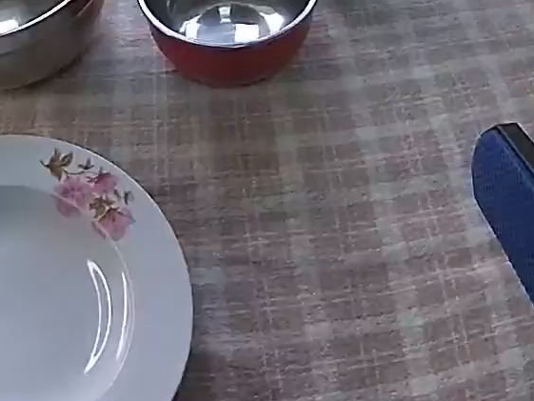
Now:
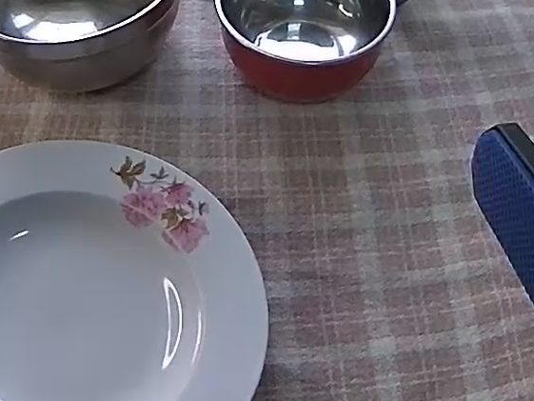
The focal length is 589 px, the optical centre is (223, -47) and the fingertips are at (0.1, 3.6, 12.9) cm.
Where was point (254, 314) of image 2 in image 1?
[179, 302]
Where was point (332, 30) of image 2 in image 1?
[261, 10]
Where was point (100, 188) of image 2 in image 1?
[33, 180]
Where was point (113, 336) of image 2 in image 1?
[45, 327]
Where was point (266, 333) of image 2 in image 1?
[193, 320]
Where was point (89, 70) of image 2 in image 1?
[20, 65]
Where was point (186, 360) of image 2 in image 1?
[114, 348]
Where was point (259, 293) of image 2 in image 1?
[185, 281]
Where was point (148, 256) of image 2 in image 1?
[78, 246]
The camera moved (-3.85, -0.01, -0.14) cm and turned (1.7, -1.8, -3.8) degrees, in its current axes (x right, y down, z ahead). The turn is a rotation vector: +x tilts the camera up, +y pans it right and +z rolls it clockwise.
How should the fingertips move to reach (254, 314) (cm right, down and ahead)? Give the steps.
Same point in image 1: (179, 302)
Lens distortion: too large to triangulate
Depth by eye ≈ 23.5 cm
Right of the camera ≈ 1.4 cm
Down from the camera ≈ 16.7 cm
Offset = (right, down, depth) - fingertips = (1.4, 16.7, 23.5) - (0.1, 3.6, 12.9) = (1.3, 13.1, 10.6) cm
Would closing now pinch that exact spot? no
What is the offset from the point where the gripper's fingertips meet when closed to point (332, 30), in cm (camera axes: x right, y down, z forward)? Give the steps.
Same point in image 1: (261, 10)
Lens distortion: small
Without the rotation = (261, 10) rotated by (-1.7, 1.8, 3.8) degrees = (275, 31)
Disparity in x = 275 - 332 = -57 px
Pixels from centre = 275 - 223 = 52 px
Depth = (focal length · move right - pixels from centre · move ahead) / disparity = (589 · (-3.85) - 52 · (-0.14)) / (-57) = (-2267.65 - (-7.28)) / (-57) = -2260.37 / (-57) = 39.7 cm
Right of the camera ≈ 7.5 cm
Down from the camera ≈ 5.2 cm
Offset = (right, down, depth) - fingertips = (7.5, 5.2, 39.7) - (0.1, 3.6, 12.9) = (7.4, 1.6, 26.8) cm
Would closing now pinch that exact spot? no
